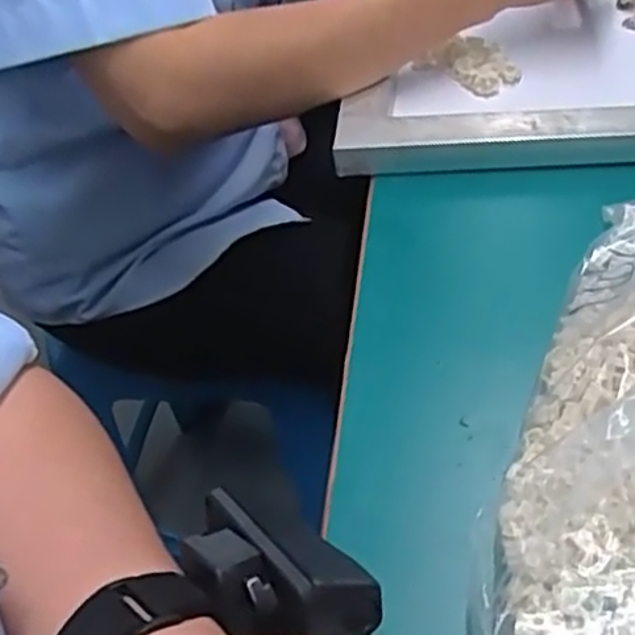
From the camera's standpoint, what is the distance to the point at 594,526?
255mm

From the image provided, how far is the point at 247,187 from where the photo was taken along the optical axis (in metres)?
0.704

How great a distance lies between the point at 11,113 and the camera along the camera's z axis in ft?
2.059

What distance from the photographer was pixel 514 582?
264 mm

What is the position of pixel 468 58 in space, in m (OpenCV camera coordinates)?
(0.105, -0.173, 0.523)

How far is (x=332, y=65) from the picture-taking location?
18.76 inches

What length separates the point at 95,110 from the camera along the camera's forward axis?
603 mm

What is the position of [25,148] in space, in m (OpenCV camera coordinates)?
(-0.208, -0.124, 0.633)

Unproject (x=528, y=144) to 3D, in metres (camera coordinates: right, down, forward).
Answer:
(0.125, -0.100, 0.442)

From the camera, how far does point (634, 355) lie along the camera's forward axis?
0.303 meters

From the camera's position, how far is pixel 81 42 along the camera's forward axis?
448 mm

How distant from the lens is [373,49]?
47.4cm

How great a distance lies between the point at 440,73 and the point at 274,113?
0.125m
